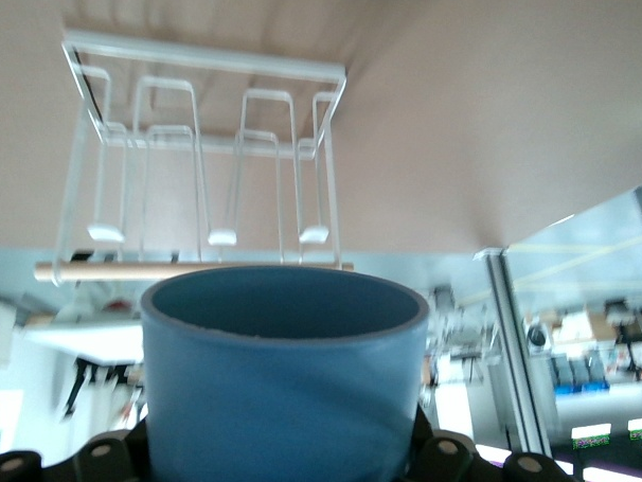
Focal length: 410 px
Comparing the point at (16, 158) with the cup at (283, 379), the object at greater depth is the point at (16, 158).
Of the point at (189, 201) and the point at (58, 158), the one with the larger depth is the point at (189, 201).
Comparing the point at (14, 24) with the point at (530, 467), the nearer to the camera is the point at (530, 467).
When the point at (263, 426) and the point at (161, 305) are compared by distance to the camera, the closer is the point at (263, 426).
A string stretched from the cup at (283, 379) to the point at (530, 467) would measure 2.6in.
